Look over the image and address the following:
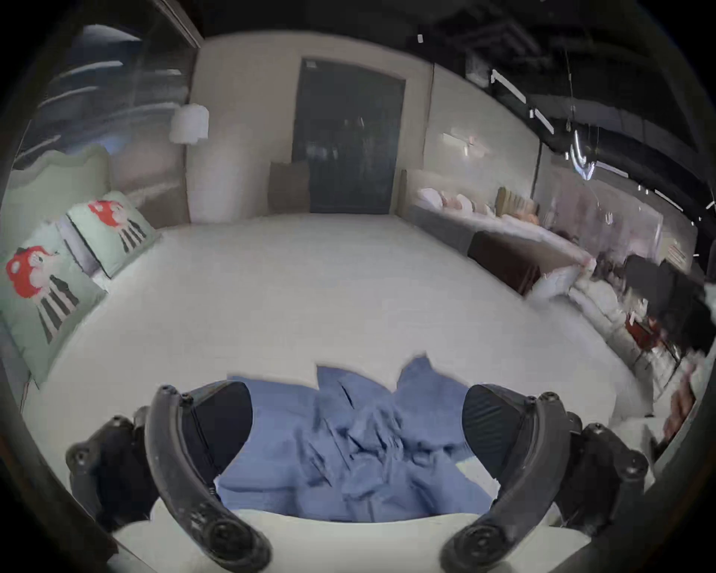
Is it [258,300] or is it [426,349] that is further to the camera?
[258,300]

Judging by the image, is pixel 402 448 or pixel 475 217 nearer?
pixel 402 448

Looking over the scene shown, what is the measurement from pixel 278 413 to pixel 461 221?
2208 mm

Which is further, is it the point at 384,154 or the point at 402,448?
the point at 384,154

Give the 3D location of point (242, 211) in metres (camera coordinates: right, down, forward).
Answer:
(-1.444, -0.922, 2.277)

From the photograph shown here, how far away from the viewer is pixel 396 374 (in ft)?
1.077

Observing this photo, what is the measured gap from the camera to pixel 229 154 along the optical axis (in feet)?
6.176

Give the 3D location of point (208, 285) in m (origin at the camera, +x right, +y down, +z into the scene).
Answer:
(-0.406, -0.002, 0.481)

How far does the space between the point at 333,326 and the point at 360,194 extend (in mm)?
2721

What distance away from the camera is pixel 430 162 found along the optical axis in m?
2.796

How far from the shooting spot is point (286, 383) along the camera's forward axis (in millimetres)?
288

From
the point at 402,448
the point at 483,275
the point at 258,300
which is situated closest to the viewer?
the point at 402,448

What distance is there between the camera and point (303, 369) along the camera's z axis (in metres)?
0.317

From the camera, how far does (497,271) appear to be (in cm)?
152.1

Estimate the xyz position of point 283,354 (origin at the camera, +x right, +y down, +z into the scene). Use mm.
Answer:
(-128, 118, 338)

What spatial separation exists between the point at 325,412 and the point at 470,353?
30.2 cm

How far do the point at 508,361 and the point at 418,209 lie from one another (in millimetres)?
2535

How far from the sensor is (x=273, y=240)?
2.614 feet

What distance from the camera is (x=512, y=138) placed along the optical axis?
2.870 m

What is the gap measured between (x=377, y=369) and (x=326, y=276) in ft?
1.071

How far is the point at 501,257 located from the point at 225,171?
3.008 m

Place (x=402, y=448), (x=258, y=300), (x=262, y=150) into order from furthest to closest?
(x=262, y=150), (x=258, y=300), (x=402, y=448)

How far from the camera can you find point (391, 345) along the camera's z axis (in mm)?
387
